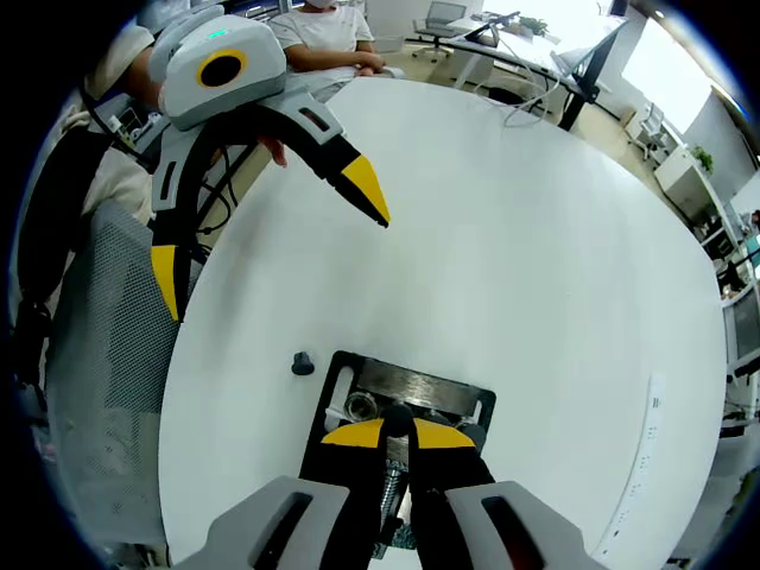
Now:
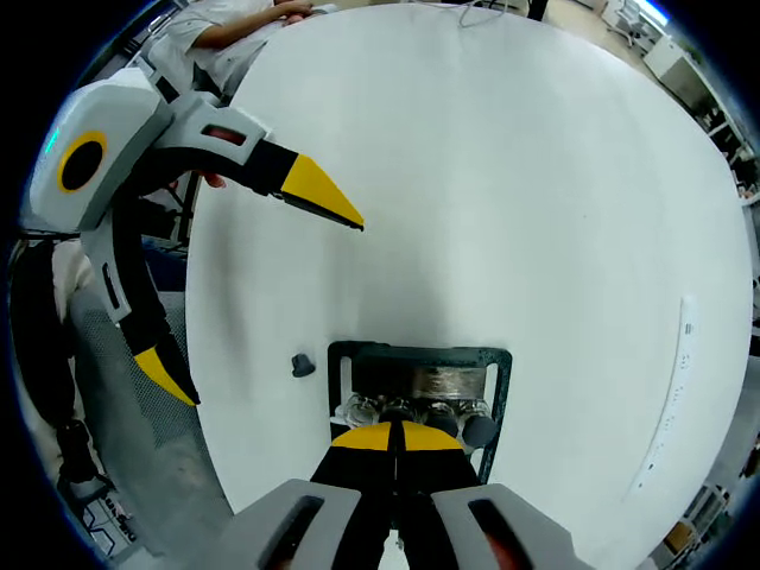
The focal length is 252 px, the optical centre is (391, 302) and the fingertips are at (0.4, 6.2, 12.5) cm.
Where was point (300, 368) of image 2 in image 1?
[300, 364]
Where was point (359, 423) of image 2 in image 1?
[355, 420]
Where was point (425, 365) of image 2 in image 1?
[427, 375]
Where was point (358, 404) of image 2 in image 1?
[358, 401]
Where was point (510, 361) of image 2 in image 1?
[493, 401]
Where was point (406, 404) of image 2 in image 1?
[407, 406]
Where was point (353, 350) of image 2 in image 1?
[357, 361]
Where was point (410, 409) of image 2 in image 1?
[411, 410]
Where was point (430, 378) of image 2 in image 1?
[428, 388]
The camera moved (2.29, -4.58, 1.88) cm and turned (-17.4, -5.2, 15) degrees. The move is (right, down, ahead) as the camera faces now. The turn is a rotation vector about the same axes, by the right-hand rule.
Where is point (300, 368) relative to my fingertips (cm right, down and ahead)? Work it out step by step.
Same point in image 1: (300, 364)
Lens distortion: small
Corrected for the turn = (300, 364) rotated by (17.4, 5.2, -15) degrees = (336, 304)
Disparity in y = 304 - 368 = -64 px
Pixels from centre = 304 - 302 = 2 px
Depth = (focal length * move down - pixels from centre * move ahead) / disparity = (252 * (-4.58) - 2 * 1.88) / (-64) = (-1154.16 - 3.76) / (-64) = -1157.92 / (-64) = 18.1 cm
Right of the camera: about -7.0 cm
Down from the camera: about 5.1 cm
Offset = (right, down, depth) - fingertips = (-7.0, 5.1, 18.1) - (0.4, 6.2, 12.5) = (-7.4, -1.1, 5.6) cm
Between the fingers? no
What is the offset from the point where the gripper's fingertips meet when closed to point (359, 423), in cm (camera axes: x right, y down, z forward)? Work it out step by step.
Same point in image 1: (355, 420)
Lens distortion: small
Corrected for the turn = (355, 420) rotated by (17.4, 5.2, -15) degrees = (399, 338)
Disparity in y = 338 - 423 = -85 px
Pixels from centre = 338 - 302 = 36 px
Depth = (focal length * move down - pixels from centre * move ahead) / disparity = (252 * (-4.58) - 36 * 1.88) / (-85) = (-1154.16 - 67.68) / (-85) = -1221.84 / (-85) = 14.4 cm
Right of the camera: about -2.0 cm
Down from the camera: about 7.6 cm
Offset = (right, down, depth) - fingertips = (-2.0, 7.6, 14.4) - (0.4, 6.2, 12.5) = (-2.4, 1.4, 1.9) cm
Between the fingers? no
